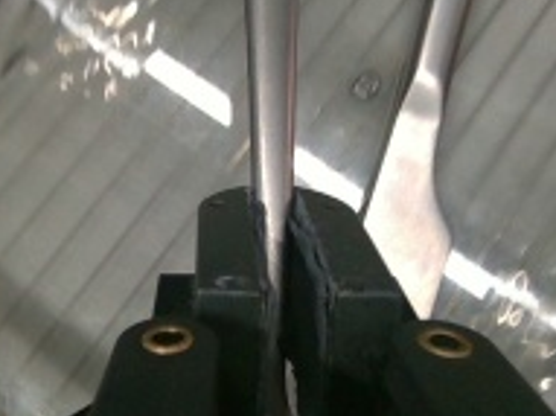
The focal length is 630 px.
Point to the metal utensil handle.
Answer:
(269, 18)

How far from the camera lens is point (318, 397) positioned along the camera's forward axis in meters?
0.080

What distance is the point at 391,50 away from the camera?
16.5cm

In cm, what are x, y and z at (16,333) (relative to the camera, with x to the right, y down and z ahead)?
(-6.2, 3.0, 14.4)

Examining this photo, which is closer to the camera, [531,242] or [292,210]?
[292,210]

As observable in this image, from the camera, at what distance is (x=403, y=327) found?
0.076m

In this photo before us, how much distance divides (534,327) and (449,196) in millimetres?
36

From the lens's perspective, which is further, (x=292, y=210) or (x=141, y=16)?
(x=141, y=16)

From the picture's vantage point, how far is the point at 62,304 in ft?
0.478

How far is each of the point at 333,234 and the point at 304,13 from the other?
91mm

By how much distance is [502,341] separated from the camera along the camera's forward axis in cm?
15.5

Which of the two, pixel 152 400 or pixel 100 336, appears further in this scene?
pixel 100 336

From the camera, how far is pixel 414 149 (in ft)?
0.522

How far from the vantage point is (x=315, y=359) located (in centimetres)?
8.1

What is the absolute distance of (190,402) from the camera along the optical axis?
0.202 feet

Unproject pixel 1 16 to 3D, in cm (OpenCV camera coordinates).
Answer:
(-7.1, -5.0, 15.5)

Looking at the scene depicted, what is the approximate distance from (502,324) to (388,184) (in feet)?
0.137
